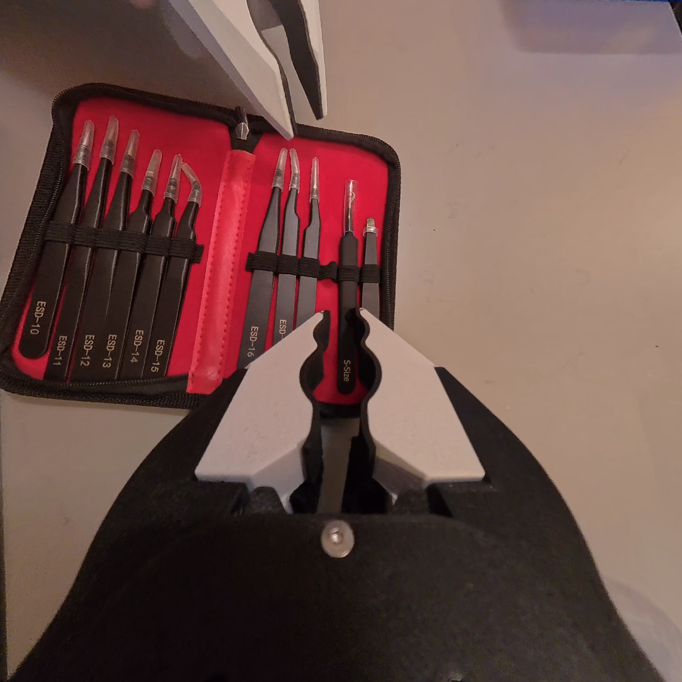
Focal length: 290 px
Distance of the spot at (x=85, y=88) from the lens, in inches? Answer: 5.9 inches
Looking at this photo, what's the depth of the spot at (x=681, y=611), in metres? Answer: 0.163 metres
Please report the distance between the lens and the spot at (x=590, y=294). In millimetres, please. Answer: 189 millimetres
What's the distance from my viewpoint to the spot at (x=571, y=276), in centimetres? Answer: 18.9 centimetres
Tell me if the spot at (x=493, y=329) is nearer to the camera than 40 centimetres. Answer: yes
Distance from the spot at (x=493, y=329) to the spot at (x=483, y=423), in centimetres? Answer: 11.7 centimetres
